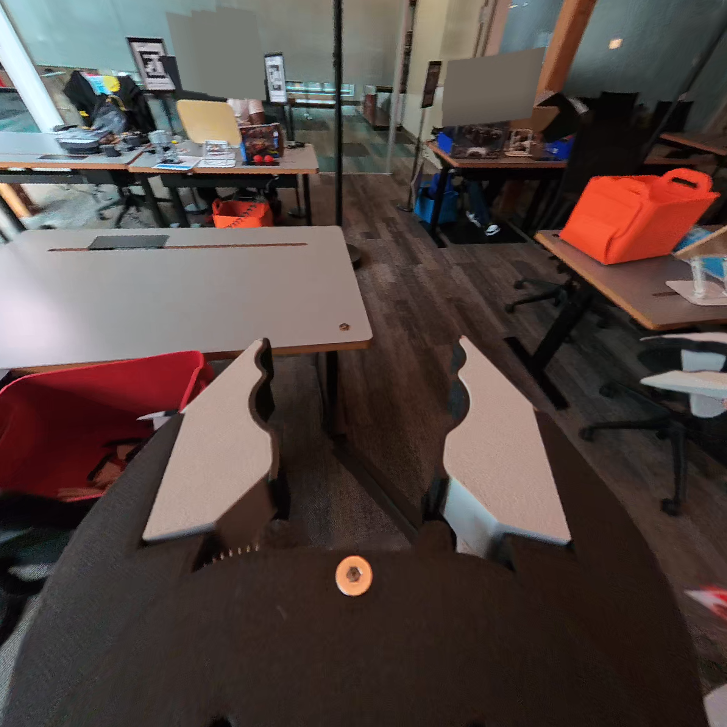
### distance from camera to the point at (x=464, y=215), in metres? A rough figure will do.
roughly 3.39 metres

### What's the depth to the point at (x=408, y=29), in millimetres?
roughly 3366 millimetres

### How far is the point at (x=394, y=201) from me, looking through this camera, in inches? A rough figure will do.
roughly 142 inches

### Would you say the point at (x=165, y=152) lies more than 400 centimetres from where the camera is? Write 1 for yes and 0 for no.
0

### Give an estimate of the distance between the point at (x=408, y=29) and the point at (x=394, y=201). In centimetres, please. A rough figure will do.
roughly 179 centimetres

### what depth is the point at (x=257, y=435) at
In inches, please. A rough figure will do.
roughly 3 inches

